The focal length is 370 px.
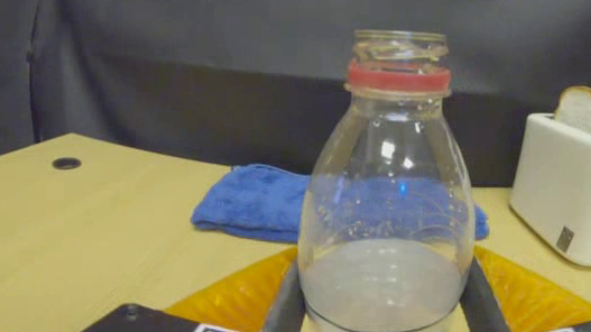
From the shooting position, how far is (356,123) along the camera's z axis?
0.110 m

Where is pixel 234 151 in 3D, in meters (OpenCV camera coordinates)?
(-0.112, -0.025, 0.657)

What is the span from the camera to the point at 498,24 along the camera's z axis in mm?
410

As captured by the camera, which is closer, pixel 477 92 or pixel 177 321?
pixel 177 321

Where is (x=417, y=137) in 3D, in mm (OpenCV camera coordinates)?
(36, -9, 102)

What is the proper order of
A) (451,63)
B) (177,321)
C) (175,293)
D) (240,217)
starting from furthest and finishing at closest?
(451,63), (240,217), (175,293), (177,321)

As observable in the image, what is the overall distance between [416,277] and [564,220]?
0.341m

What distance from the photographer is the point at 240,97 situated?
1.975 ft

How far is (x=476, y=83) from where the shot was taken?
45.8cm

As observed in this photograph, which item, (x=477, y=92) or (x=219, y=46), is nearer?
(x=477, y=92)

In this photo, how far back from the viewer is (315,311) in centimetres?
12.3

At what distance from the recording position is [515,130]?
472 mm

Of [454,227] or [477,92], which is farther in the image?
[477,92]

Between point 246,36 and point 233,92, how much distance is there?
4.31 inches

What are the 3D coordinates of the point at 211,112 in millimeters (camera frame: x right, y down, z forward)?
(-156, -102, 638)

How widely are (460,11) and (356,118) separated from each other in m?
0.445

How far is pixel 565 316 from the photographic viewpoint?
0.245ft

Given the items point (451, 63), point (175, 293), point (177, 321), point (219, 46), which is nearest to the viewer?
point (177, 321)

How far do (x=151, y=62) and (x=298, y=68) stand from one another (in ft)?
1.034

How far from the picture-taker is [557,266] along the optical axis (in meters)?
0.311

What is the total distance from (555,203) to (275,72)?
0.462m

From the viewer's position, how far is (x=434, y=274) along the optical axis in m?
0.106

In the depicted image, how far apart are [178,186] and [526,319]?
1.728ft
